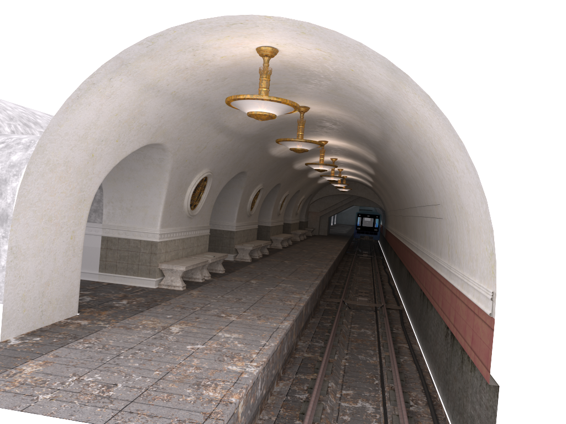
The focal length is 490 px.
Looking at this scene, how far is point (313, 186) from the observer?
1167 inches

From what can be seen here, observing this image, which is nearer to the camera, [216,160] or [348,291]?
[216,160]

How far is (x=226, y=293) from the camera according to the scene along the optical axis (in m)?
10.3

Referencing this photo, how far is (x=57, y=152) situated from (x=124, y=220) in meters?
4.19

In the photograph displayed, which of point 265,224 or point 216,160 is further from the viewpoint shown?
point 265,224

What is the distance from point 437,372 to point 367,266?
1971cm

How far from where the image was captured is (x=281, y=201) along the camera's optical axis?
23042 mm

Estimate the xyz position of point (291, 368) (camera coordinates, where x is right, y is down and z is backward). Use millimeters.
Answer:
(157, 2866, -8966)

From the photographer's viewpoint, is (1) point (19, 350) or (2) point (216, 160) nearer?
(1) point (19, 350)

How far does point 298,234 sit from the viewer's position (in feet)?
91.8

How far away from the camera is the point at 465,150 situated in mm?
5117

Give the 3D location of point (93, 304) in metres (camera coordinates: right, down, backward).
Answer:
(-3.21, 1.57, -8.29)

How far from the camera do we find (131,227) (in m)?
10.3

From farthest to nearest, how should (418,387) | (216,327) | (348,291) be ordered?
1. (348,291)
2. (418,387)
3. (216,327)

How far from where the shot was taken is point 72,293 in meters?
7.34

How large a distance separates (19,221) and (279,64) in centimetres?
411

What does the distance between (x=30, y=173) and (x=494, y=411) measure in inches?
233

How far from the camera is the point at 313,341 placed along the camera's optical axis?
35.8 feet

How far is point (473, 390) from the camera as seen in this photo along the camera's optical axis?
6.02 meters

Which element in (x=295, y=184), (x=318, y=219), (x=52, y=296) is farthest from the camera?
(x=318, y=219)

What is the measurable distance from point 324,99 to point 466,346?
5044mm

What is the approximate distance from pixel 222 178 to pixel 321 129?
9.62ft

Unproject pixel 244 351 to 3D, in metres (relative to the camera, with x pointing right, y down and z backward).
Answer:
(-0.51, 1.82, -6.38)
